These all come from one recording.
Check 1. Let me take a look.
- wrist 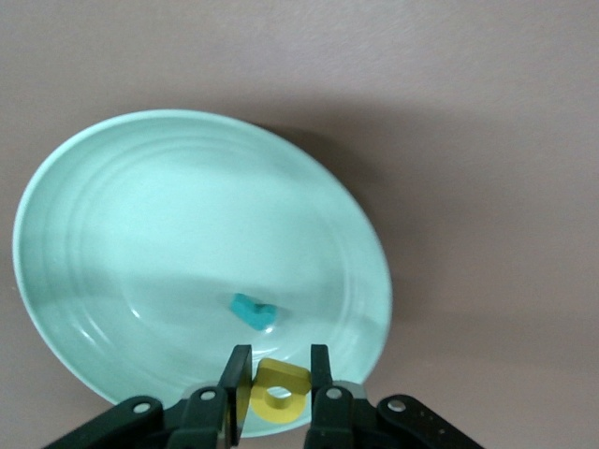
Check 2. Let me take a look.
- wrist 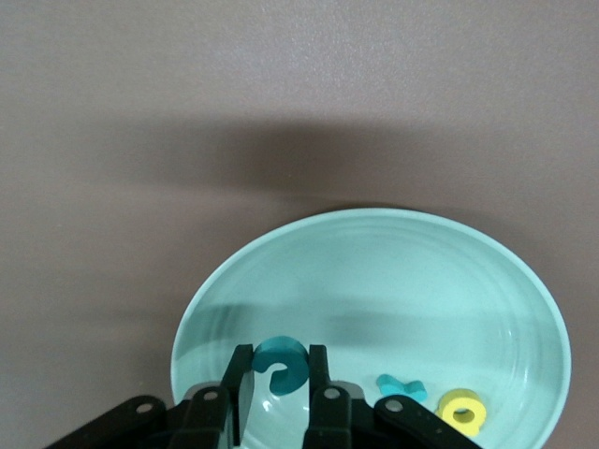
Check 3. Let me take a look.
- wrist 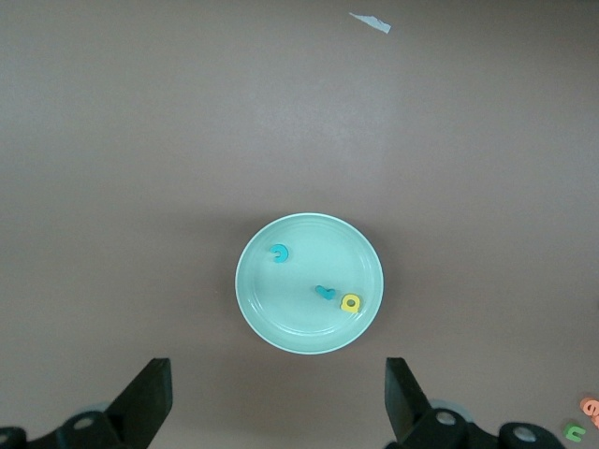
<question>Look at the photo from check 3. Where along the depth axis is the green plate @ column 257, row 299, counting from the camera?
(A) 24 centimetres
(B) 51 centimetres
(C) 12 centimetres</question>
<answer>B</answer>
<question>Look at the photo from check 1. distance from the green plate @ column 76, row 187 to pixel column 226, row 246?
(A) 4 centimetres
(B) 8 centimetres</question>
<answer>B</answer>
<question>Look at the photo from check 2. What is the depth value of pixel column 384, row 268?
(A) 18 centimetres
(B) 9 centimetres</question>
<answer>A</answer>
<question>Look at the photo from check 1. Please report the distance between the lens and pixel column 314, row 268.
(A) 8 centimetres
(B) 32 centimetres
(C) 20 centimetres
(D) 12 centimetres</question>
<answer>C</answer>
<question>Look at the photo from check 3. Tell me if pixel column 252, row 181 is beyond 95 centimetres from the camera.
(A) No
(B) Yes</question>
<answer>A</answer>
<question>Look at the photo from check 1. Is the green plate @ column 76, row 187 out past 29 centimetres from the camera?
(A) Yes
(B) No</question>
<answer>B</answer>
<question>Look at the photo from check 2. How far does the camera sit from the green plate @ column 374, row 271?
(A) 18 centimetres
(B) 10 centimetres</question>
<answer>A</answer>
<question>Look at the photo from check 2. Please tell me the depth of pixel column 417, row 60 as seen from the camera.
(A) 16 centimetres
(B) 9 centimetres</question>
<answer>A</answer>
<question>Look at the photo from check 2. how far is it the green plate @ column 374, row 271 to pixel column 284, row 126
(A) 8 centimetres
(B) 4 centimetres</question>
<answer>A</answer>
